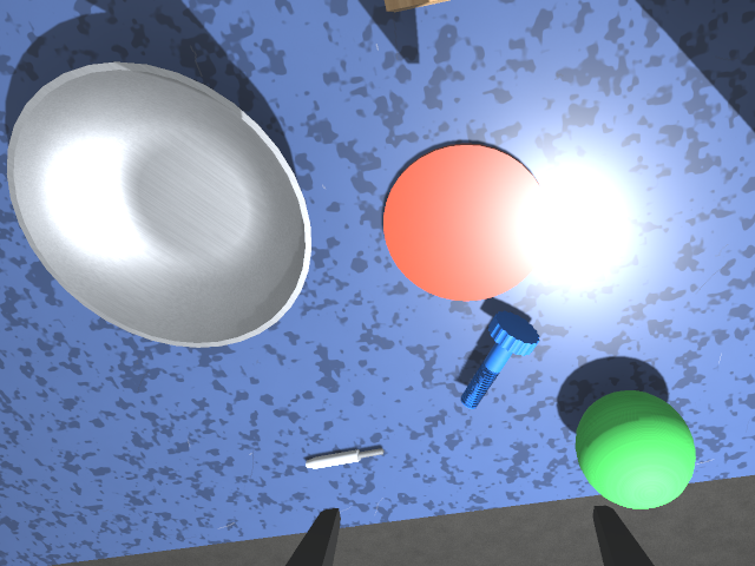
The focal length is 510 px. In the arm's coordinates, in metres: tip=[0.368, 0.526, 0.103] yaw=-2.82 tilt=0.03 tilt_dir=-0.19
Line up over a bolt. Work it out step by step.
Bolt: at (507, 341)
Where the gripper would land: (467, 239)
Gap right in the picture: about 0.021 m
Gap up in the picture: about -0.050 m
Picture right, in the arm's axes = (cos(yaw), sin(yaw)) = (cos(-2.82), sin(-2.82)) = (-0.949, -0.316)
Picture up, in the arm's axes = (-sin(yaw), cos(yaw)) = (0.316, -0.949)
Move = gap right * picture right + gap up * picture up = 0.021 * (-0.949, -0.316) + (-0.050) * (0.316, -0.949) = (-0.036, 0.041) m
Target = tip + move = (0.368, 0.526) + (-0.036, 0.041) = (0.332, 0.567) m
Length of the move = sqrt((-0.036)^2 + 0.041^2) = 0.055 m
Lined up already (within 0.02 m)? 0.055 >= 0.02, so no
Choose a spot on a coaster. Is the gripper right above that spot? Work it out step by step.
Coaster: at (466, 222)
Where the gripper would land: (467, 239)
Gap right in the picture: about -0.001 m
Gap up in the picture: about 0.010 m
Picture right, in the arm's axes = (cos(yaw), sin(yaw)) = (cos(-2.82), sin(-2.82)) = (-0.949, -0.316)
Picture up, in the arm's axes = (-sin(yaw), cos(yaw)) = (0.316, -0.949)
Move = gap right * picture right + gap up * picture up = -0.001 * (-0.949, -0.316) + 0.010 * (0.316, -0.949) = (0.004, -0.009) m
Target = tip + move = (0.368, 0.526) + (0.004, -0.009) = (0.372, 0.517) m
Length of the move = sqrt(0.004^2 + (-0.009)^2) = 0.010 m
Lined up (within 0.02 m)? 0.010 < 0.02, so yes
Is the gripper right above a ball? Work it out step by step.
Ball: at (635, 449)
Where the gripper would land: (467, 239)
Gap right in the picture: about 0.089 m
Gap up in the picture: about -0.100 m
Picture right, in the arm's axes = (cos(yaw), sin(yaw)) = (cos(-2.82), sin(-2.82)) = (-0.949, -0.316)
Picture up, in the arm's axes = (-sin(yaw), cos(yaw)) = (0.316, -0.949)
Move = gap right * picture right + gap up * picture up = 0.089 * (-0.949, -0.316) + (-0.100) * (0.316, -0.949) = (-0.116, 0.067) m
Target = tip + move = (0.368, 0.526) + (-0.116, 0.067) = (0.252, 0.593) m
Length of the move = sqrt((-0.116)^2 + 0.067^2) = 0.134 m
Lined up (within 0.02 m)? 0.134 >= 0.02, so no
